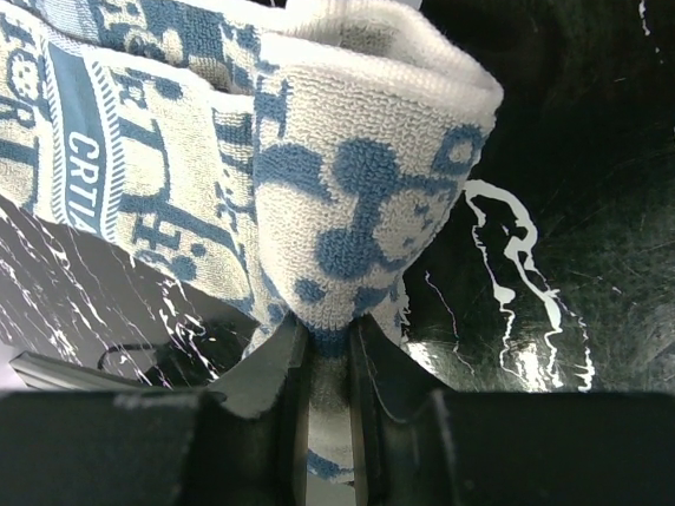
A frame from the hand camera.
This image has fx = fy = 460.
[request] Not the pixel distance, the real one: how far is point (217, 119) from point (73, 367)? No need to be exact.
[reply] About 451 mm.
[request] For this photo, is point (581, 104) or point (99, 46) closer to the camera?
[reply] Point (581, 104).
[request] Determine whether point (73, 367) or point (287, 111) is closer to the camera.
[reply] Point (287, 111).
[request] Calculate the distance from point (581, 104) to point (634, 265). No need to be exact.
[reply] About 47 mm.
